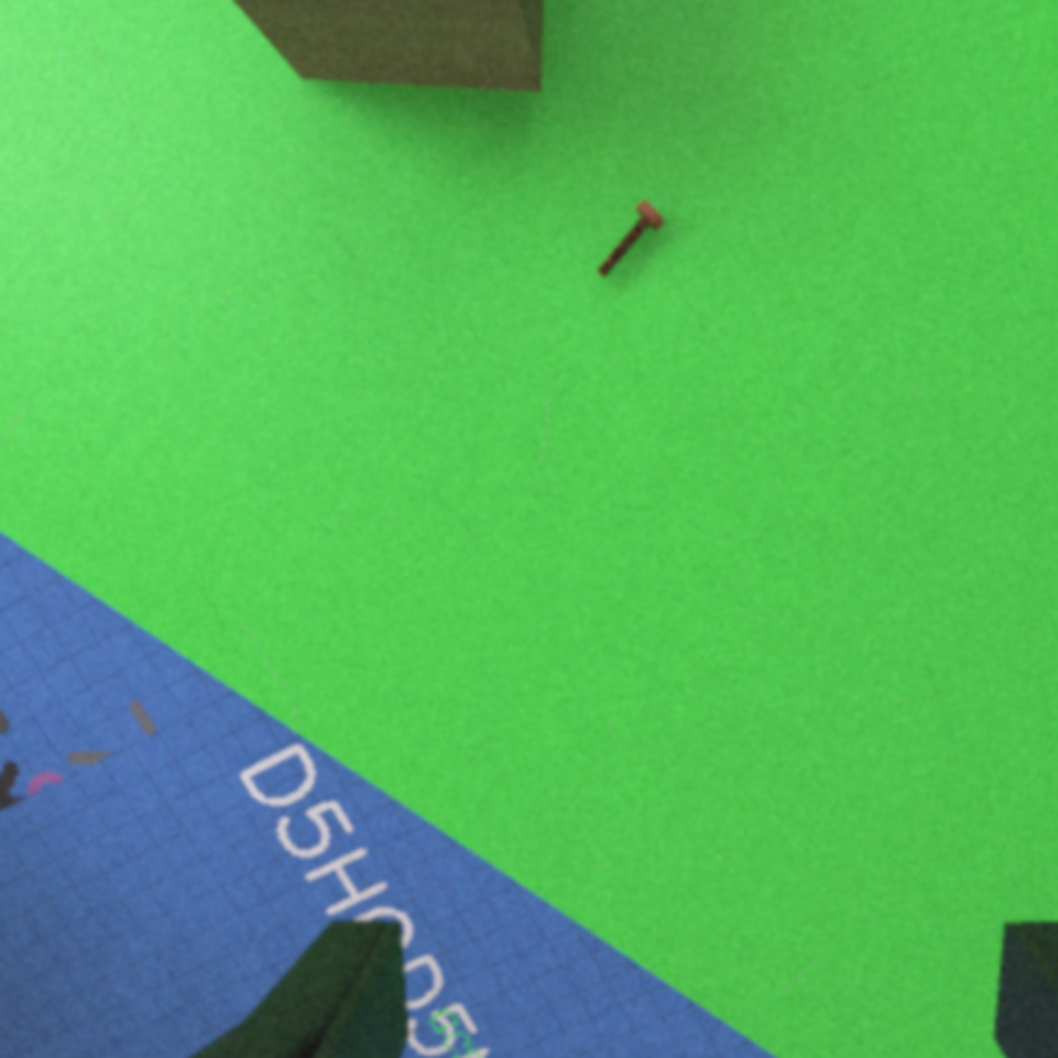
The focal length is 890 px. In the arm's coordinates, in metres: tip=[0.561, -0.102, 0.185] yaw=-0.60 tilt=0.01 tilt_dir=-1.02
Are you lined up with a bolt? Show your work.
Bolt: pixel (630, 238)
Going straight down, the gripper lands at: (661, 683)
Error right in the picture ≈ -0.007 m
Error up in the picture ≈ 0.108 m
Picture right, in the arm's axes = (cos(yaw), sin(yaw)) = (cos(-0.60), sin(-0.60)) = (0.825, -0.565)
Picture up, in the arm's axes = (-sin(yaw), cos(yaw)) = (0.565, 0.825)
Move = error right * picture right + error up * picture up = -0.007 * (0.825, -0.565) + 0.108 * (0.565, 0.825) = (0.055, 0.093) m
Target = tip + move = (0.561, -0.102) + (0.055, 0.093) = (0.616, -0.009) m
Distance to move = sqrt(0.055^2 + 0.093^2) = 0.108 m
Lined up (within 0.02 m)? 0.108 >= 0.02, so no
